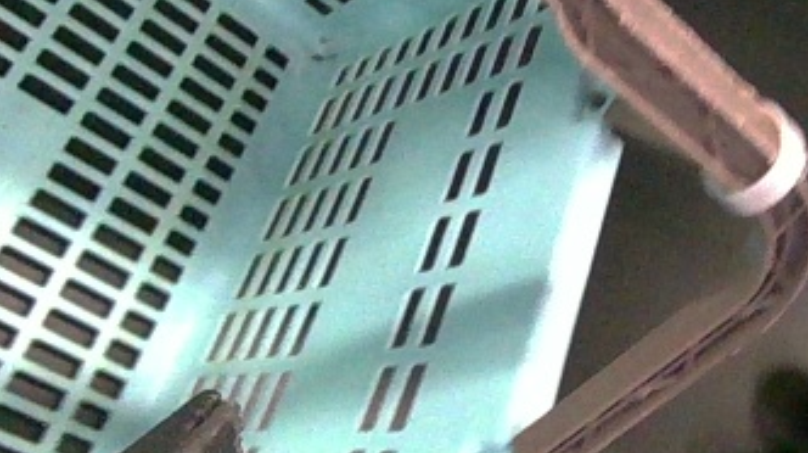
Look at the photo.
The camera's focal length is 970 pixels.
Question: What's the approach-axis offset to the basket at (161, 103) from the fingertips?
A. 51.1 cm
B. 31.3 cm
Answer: B. 31.3 cm

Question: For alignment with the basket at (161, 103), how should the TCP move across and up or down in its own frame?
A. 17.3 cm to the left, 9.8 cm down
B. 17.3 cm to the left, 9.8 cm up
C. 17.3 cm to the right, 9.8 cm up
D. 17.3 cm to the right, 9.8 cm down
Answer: A. 17.3 cm to the left, 9.8 cm down

